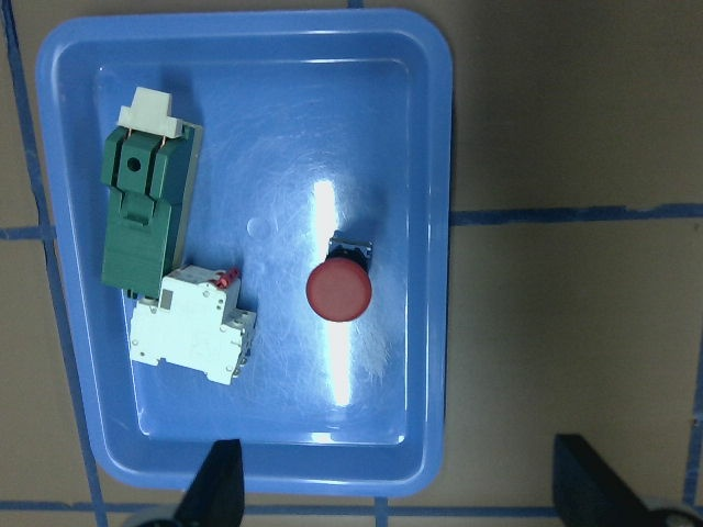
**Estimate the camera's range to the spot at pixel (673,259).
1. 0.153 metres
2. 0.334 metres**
2

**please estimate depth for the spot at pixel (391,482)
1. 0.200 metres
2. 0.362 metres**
2

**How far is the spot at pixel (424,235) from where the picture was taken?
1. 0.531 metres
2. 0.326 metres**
2

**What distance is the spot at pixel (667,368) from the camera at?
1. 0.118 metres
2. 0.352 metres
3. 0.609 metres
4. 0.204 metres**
2

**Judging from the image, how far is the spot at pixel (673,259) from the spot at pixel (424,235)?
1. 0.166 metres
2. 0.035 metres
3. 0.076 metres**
1

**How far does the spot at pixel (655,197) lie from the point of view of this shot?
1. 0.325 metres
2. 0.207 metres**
1

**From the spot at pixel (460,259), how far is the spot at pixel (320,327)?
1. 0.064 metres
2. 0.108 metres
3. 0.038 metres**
2

